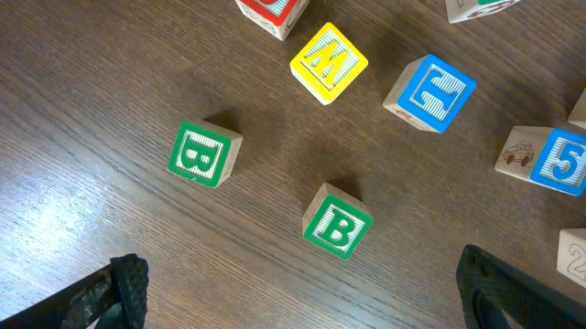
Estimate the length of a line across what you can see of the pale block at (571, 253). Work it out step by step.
Actual span ≈ 3.2 cm
Endpoints: (571, 229), (571, 279)
Span in pixels = 279 − 229 = 50 px
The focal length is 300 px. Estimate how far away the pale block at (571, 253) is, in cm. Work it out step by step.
Distance from the camera = focal length × actual span / span in pixels = 300 × 3.2 / 50 = 19.2 cm
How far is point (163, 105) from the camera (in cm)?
19.2
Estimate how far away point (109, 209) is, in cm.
20.5
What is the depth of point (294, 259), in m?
0.205
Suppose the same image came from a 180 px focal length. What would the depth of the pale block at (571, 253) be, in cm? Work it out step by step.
Distance from the camera = focal length × actual span / span in pixels = 180 × 3.2 / 50 = 11.5 cm
